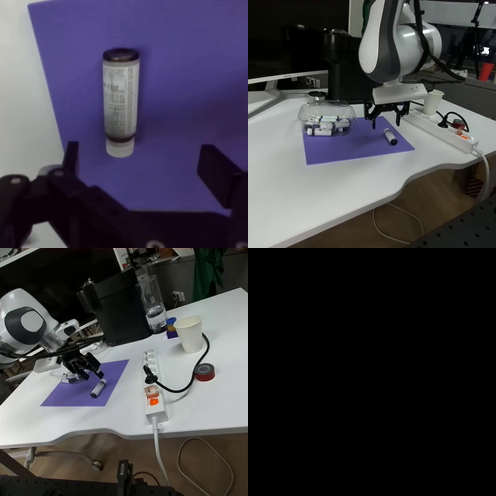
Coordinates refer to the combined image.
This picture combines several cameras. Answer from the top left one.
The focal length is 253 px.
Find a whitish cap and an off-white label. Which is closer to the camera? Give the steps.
Whitish cap: pixel (119, 149), depth ≈ 19.4 cm
Off-white label: pixel (116, 103), depth ≈ 17.3 cm
Comparison: 17.3 < 19.4
Answer: off-white label
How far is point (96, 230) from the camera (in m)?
0.084
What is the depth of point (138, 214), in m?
0.091
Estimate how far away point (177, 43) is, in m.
0.168
